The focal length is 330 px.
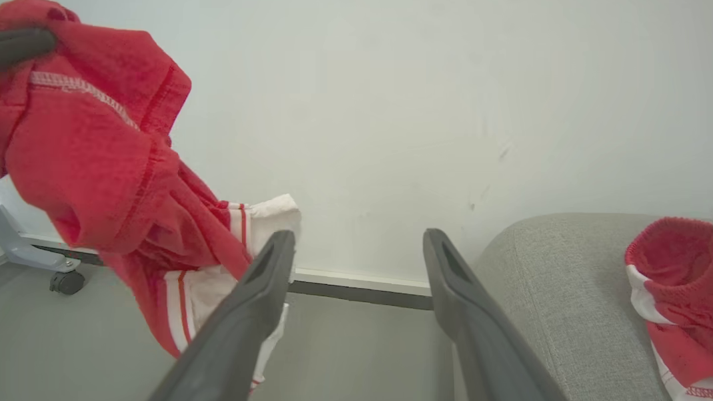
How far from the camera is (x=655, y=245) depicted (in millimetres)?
222

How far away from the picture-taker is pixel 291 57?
50.1cm

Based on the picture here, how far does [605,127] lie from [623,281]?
0.285 m

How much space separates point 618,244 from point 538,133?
0.222m

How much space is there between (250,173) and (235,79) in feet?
0.527

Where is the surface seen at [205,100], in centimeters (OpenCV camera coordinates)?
(-25.3, -16.7, 56.4)

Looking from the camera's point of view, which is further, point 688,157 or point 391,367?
point 391,367

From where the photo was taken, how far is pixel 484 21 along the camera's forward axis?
423mm

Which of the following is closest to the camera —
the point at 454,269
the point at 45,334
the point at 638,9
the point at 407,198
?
the point at 454,269

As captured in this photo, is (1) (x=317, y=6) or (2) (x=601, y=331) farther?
(1) (x=317, y=6)

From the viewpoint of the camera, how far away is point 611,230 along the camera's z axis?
31.8cm

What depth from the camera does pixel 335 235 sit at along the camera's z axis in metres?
0.630

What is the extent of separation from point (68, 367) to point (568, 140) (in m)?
0.956

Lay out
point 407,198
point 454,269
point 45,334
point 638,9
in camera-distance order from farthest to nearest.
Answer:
point 45,334 > point 407,198 > point 638,9 > point 454,269

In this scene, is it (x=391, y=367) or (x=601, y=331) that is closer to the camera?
(x=601, y=331)

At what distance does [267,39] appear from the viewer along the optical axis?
0.497 m

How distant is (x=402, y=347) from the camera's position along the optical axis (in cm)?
59.6

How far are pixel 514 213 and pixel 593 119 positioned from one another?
17.5 cm

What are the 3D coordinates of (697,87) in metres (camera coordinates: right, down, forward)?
(0.443, -0.150, 0.391)

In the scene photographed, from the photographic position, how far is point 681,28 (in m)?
0.370

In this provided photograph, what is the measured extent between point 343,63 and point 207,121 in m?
0.265

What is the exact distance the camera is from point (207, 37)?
51.6 cm

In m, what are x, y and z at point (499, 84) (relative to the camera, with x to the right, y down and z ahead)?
(0.198, -0.161, 0.451)
